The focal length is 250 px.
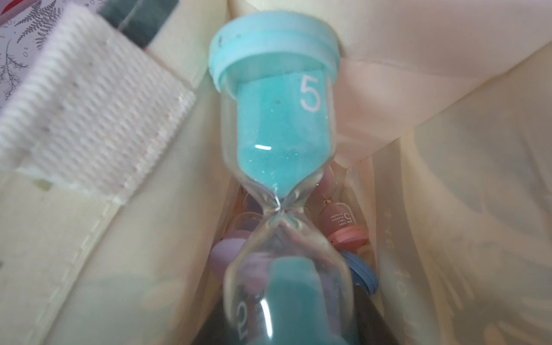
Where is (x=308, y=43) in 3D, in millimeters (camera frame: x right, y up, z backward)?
(10, 36, -75)

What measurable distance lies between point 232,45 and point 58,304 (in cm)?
7.7

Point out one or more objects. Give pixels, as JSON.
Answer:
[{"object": "teal hourglass", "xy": [279, 124]}]

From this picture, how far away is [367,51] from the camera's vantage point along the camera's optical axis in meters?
0.09

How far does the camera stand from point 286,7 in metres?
0.08

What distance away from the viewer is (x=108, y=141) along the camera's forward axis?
0.07m

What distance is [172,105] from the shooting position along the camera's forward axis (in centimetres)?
7.5

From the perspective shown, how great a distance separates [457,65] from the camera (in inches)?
3.31

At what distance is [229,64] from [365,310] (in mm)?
82

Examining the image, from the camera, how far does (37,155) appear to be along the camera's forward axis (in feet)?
0.18

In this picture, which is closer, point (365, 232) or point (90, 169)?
point (90, 169)

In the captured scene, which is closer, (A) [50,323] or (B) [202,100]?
(A) [50,323]

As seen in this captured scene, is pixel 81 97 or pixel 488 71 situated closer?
pixel 81 97

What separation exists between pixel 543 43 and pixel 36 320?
0.497ft

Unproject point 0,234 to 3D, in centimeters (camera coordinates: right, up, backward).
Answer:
(-5.6, -1.2, -5.7)

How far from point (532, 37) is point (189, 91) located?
104 mm

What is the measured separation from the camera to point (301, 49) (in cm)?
7.4

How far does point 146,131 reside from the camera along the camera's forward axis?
7.1cm
